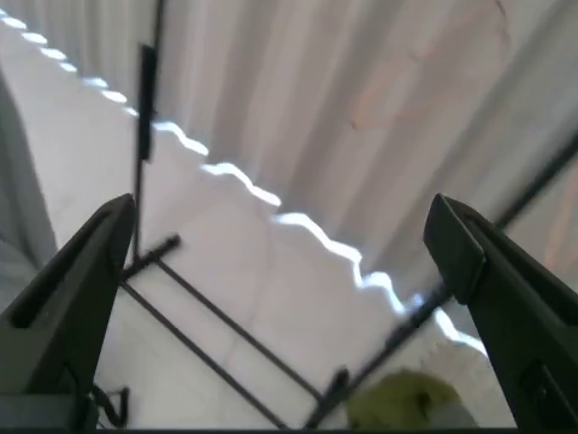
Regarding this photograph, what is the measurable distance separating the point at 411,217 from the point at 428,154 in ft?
0.707

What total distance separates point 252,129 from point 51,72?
115.9cm

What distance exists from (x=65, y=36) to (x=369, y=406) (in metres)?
2.121

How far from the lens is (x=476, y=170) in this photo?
1.168m

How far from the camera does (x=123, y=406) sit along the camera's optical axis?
3.130ft

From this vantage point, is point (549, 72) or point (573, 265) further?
point (573, 265)

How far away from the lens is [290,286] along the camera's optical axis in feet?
4.570

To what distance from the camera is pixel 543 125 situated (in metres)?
1.030

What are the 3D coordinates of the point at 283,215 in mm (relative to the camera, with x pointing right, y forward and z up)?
(-25, 1607, 6)

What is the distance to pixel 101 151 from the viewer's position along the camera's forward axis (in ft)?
5.175

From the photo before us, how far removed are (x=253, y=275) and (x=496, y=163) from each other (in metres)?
0.827

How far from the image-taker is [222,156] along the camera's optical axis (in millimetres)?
1694

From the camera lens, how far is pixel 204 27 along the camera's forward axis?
1.441 metres

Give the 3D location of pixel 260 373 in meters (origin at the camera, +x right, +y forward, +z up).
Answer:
(-0.084, 1.127, -0.456)

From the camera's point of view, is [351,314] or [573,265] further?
[351,314]

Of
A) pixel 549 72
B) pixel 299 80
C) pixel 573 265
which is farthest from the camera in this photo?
pixel 299 80

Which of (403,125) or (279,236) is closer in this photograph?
(403,125)

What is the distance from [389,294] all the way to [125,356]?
3.091 ft

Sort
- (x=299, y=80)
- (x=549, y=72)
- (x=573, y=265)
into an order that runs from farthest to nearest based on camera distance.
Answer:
(x=299, y=80), (x=573, y=265), (x=549, y=72)

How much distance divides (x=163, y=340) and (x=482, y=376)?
81.9 centimetres

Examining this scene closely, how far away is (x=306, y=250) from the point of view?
153.9cm

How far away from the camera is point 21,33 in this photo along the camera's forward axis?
2.017m

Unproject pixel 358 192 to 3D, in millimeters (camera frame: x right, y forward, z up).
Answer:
(244, 1419, 87)
